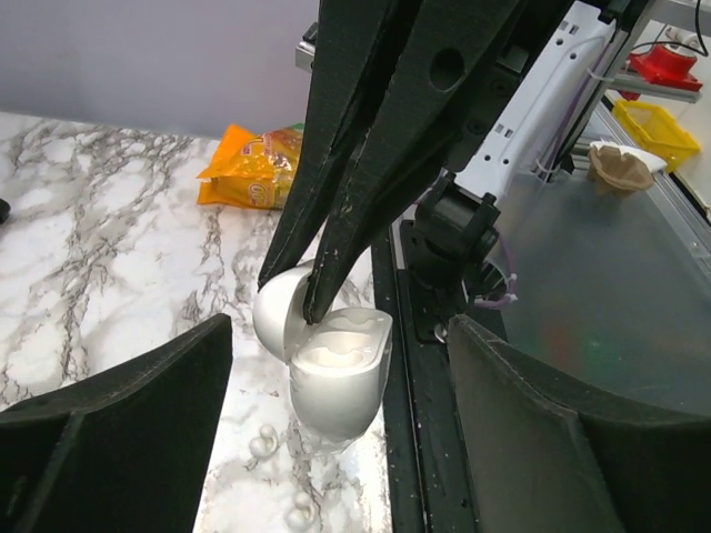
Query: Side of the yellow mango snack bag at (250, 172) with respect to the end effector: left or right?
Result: Left.
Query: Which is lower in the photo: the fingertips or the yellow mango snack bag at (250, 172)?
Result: The fingertips are lower in the photo.
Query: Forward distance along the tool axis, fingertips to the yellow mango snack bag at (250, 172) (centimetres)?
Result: The yellow mango snack bag at (250, 172): 36.4 centimetres.
